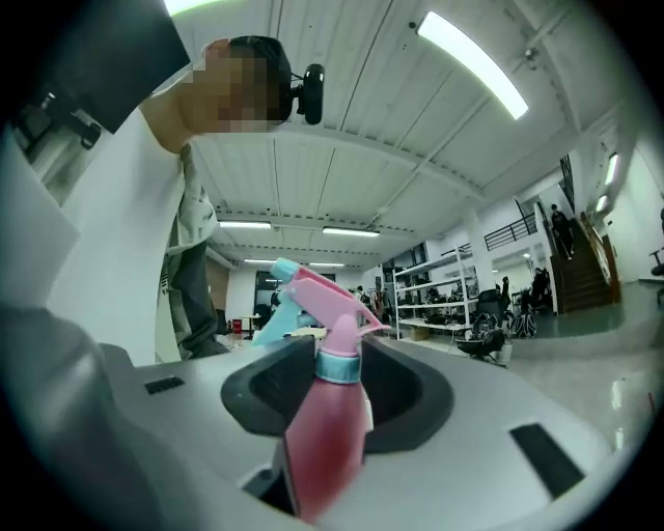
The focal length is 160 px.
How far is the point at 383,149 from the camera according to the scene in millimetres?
1495

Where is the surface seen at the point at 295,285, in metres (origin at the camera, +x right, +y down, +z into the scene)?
(-0.029, 0.018, 0.115)

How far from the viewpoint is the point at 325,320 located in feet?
0.345

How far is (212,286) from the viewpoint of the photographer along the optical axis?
4021 mm

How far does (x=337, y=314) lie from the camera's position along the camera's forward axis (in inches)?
4.12

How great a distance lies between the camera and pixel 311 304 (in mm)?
110

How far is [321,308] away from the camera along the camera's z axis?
0.108 m

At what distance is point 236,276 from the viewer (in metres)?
4.807

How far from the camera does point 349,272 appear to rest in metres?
5.395

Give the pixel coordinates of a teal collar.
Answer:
(338, 366)
